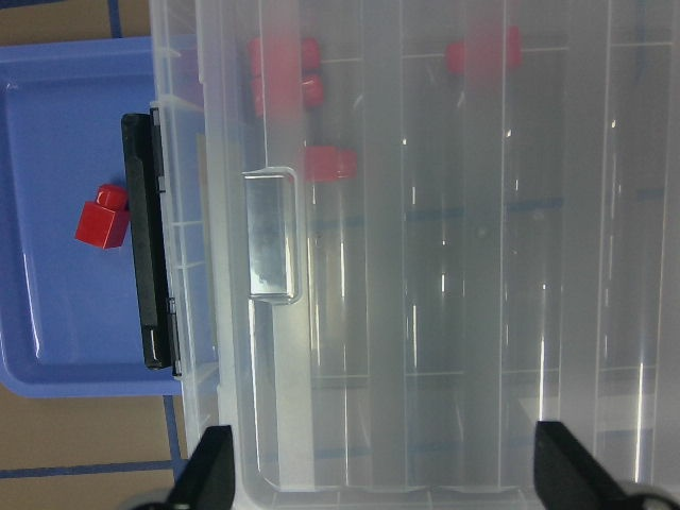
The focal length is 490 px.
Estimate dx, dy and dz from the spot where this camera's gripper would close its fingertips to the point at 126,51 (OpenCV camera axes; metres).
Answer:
(-0.207, -0.243, 0.283)

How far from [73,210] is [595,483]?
0.50 meters

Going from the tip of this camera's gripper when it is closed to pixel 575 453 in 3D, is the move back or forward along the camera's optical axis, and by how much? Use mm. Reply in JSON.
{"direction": "back", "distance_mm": 34}

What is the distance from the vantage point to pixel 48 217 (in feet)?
1.60

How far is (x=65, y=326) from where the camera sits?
0.50 metres

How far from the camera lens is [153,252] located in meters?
0.34

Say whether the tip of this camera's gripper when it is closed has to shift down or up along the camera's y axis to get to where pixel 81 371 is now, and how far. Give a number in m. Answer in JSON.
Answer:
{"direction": "down", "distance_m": 0.058}

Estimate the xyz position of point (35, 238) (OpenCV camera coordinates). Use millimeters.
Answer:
(-306, -18, 490)

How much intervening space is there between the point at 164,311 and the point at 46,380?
0.24 metres

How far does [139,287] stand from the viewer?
1.119ft

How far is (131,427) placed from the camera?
51.1 centimetres

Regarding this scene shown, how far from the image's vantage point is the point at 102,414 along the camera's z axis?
0.51m

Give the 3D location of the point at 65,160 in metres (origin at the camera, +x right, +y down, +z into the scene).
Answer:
(-0.270, -0.094, 0.479)

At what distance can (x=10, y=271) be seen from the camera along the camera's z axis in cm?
48.2

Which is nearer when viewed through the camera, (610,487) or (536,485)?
(610,487)

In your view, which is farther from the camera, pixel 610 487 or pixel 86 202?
pixel 86 202

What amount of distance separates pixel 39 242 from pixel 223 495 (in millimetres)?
453

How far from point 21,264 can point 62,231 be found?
5.4 cm

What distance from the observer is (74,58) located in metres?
0.45

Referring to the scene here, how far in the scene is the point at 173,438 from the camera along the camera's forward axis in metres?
0.51

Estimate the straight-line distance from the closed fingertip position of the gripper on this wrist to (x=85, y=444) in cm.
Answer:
47.5

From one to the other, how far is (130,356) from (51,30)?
323 mm

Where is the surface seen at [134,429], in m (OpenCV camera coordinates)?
(-0.216, 0.180, 0.511)

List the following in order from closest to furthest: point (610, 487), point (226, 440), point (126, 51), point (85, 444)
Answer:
point (610, 487) < point (226, 440) < point (126, 51) < point (85, 444)

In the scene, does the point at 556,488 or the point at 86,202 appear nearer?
the point at 556,488

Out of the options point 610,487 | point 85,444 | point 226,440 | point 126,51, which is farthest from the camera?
point 85,444

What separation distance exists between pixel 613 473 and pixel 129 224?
444 millimetres
